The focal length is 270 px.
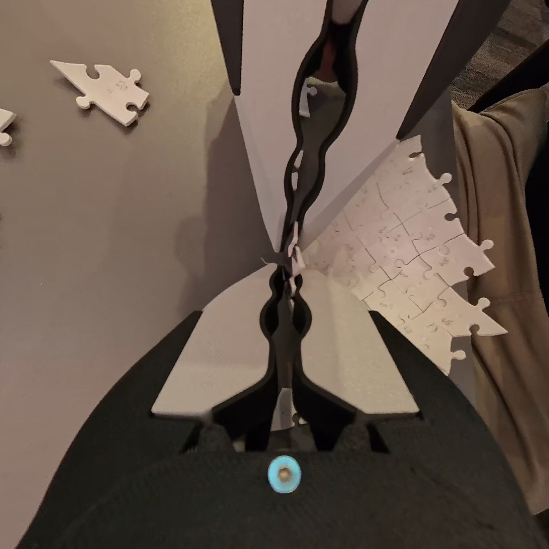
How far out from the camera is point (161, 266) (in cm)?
15.2

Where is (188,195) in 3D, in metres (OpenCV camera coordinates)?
(-0.049, -0.044, 0.161)

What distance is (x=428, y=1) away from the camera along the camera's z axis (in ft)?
0.261

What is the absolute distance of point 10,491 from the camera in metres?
0.121

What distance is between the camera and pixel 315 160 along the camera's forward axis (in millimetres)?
189

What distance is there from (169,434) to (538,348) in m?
0.354

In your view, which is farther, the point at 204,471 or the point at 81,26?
the point at 81,26

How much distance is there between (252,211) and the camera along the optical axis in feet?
0.562

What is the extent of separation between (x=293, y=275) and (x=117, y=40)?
0.539 ft

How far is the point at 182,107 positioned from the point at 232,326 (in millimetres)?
144

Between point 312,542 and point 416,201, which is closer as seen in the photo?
point 312,542

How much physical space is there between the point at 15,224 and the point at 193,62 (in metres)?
0.132

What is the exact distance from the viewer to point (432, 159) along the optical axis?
224 millimetres

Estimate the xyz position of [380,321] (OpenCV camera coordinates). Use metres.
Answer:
(0.036, 0.016, 0.088)

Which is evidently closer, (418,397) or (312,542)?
(312,542)

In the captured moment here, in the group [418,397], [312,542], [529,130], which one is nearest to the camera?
[312,542]

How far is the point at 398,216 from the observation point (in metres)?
0.172

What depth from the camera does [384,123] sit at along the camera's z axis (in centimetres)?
9.5

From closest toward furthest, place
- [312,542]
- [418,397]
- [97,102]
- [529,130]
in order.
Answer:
[312,542]
[418,397]
[97,102]
[529,130]

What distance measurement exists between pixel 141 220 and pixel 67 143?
0.050 metres

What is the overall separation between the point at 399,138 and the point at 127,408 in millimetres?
117

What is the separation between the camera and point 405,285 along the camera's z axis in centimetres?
18.0

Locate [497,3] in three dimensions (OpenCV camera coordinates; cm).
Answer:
(6.4, -7.7, 7.8)
